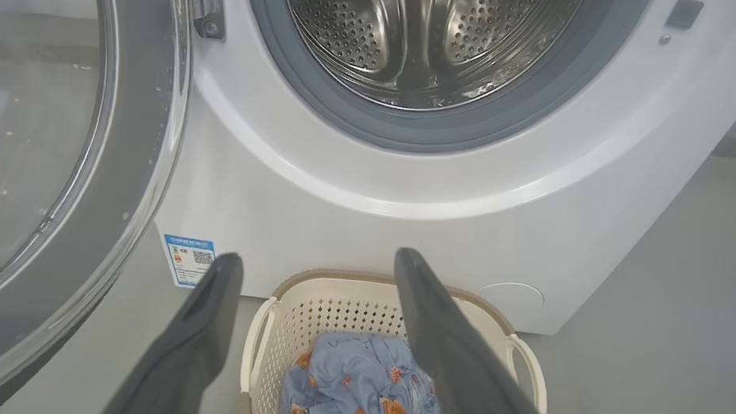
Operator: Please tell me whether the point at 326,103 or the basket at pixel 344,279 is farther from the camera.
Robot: the basket at pixel 344,279
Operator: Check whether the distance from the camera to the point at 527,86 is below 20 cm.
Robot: no
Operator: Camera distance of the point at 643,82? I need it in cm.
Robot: 35.2 cm
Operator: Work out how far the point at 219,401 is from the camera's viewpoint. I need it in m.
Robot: 0.449 m
